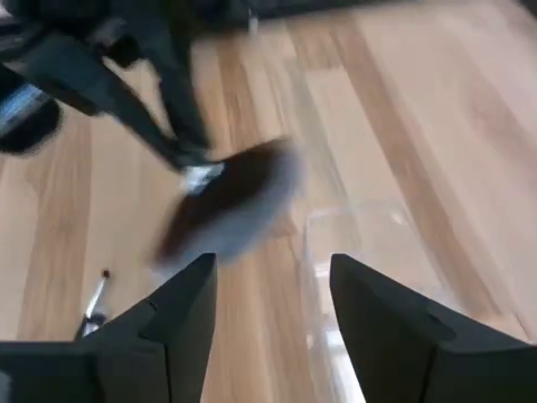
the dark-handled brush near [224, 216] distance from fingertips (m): 0.033
